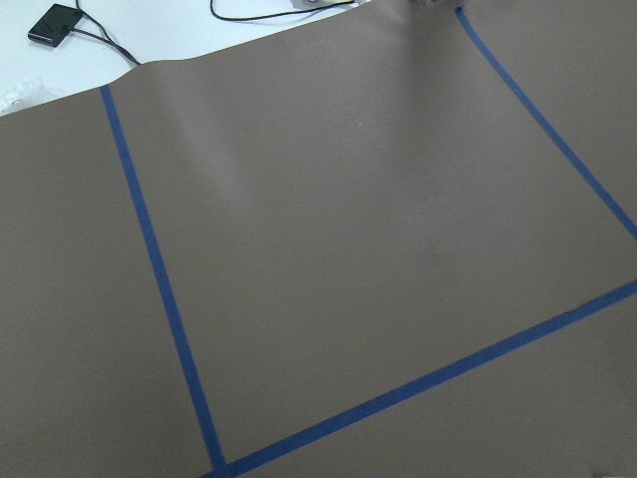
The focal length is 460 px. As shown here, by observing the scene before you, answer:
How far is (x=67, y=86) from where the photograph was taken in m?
0.632

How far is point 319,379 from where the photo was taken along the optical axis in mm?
360

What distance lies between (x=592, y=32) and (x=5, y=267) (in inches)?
25.56

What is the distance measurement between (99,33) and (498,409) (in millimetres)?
708

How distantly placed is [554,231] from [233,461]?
330 mm

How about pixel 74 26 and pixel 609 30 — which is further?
pixel 74 26

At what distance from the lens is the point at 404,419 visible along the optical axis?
0.347 meters

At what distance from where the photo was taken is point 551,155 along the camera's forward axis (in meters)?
0.447

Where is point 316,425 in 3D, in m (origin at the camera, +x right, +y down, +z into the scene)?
(-0.002, 0.138, 0.346)

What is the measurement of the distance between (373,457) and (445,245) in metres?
0.184

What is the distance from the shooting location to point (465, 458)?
0.335m

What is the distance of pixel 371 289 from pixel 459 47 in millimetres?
302

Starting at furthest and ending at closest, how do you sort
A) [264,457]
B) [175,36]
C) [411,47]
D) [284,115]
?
1. [175,36]
2. [411,47]
3. [284,115]
4. [264,457]

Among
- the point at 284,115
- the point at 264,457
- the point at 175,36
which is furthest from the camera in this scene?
the point at 175,36

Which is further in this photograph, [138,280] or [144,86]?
[144,86]

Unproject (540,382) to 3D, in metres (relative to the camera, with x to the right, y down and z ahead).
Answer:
(0.172, 0.110, 0.357)

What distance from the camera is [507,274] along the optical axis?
0.395 m

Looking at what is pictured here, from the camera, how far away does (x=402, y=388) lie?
1.169ft

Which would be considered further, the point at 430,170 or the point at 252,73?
the point at 252,73

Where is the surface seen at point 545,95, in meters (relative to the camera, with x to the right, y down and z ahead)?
(0.236, -0.152, 0.480)

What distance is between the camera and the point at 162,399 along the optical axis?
1.166 feet

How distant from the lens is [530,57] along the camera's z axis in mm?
502

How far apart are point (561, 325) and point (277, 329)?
23.2cm
